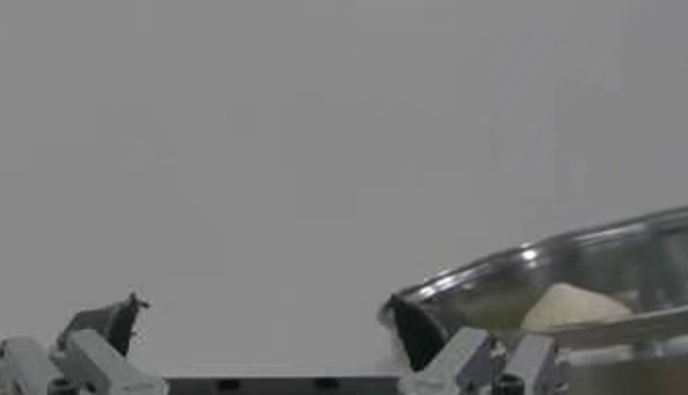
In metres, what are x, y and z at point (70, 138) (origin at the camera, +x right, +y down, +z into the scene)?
(-0.283, -0.061, 0.661)

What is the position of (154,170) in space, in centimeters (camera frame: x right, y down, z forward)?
(-19.9, -2.7, 68.5)

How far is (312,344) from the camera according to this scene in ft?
2.385

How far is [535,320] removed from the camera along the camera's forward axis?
0.477 m

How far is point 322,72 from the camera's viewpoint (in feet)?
2.413

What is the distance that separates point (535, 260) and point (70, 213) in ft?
1.444

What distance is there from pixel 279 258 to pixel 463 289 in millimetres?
253

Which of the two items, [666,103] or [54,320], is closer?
[54,320]

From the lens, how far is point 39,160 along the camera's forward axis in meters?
0.653

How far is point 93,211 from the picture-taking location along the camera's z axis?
0.668 m

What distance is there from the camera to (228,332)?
0.705m

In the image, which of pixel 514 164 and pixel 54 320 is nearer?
pixel 54 320

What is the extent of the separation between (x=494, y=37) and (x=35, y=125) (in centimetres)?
51.6

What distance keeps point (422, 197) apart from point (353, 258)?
10.3 centimetres

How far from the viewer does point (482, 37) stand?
788 mm

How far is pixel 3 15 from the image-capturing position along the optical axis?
2.098 ft
